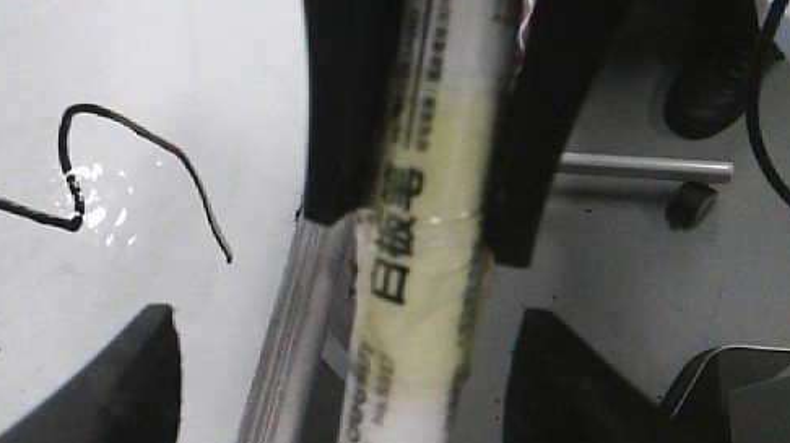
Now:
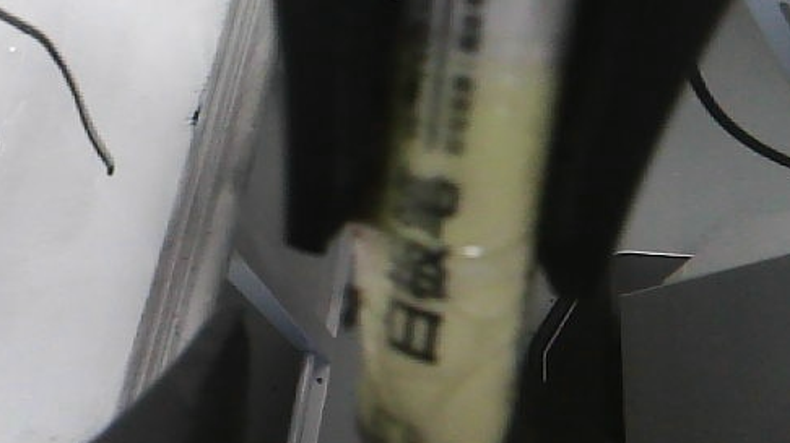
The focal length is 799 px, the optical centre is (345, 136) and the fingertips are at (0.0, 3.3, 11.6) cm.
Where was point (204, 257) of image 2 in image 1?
[303, 333]
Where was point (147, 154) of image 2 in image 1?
[258, 246]
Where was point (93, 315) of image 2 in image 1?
[214, 380]
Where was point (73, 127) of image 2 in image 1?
[202, 224]
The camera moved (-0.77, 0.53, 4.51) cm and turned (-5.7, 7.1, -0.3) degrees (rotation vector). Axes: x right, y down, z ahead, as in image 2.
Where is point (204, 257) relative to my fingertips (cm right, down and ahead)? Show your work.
In image 1: (303, 333)
Lens distortion: small
Corrected for the turn = (303, 333) rotated by (5.7, -7.1, 0.3) degrees = (203, 252)
Shift in y = 252 − 257 = -5 px, too small to triangulate
Depth by eye ≈ 22.9 cm
Right of the camera = (x − centre x) × depth ÷ focal length = (204 − 345) × 22.9 ÷ 799 = -4.0 cm
Down from the camera = (y − centre y) × depth ÷ focal length = (257 − 136) × 22.9 ÷ 799 = 3.5 cm
Offset = (right, down, depth) − fingertips = (-4.0, 3.5, 22.9) − (0.0, 3.3, 11.6) = (-4.0, 0.2, 11.3) cm
Between the fingers? no
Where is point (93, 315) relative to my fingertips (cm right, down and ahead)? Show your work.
In image 1: (214, 380)
Lens distortion: small
Corrected for the turn = (214, 380) rotated by (5.7, -7.1, 0.3) degrees = (113, 300)
Shift in x = 113 − 93 = 20 px
Pixels from centre = 113 − 345 = -232 px
Depth = (focal length × move right − pixels from centre × move ahead) ÷ shift = (799 × (-0.77) − (-232) × 4.51) ÷ 20 = (-615.23 − (-1046.32)) ÷ 20 = 431.09 ÷ 20 = 21.6 cm
Right of the camera = (x − centre x) × depth ÷ focal length = (93 − 345) × 21.6 ÷ 799 = -6.8 cm
Down from the camera = (y − centre y) × depth ÷ focal length = (315 − 136) × 21.6 ÷ 799 = 4.8 cm
Offset = (right, down, depth) − fingertips = (-6.8, 4.8, 21.6) − (0.0, 3.3, 11.6) = (-6.8, 1.5, 10.0) cm
Between the fingers? no
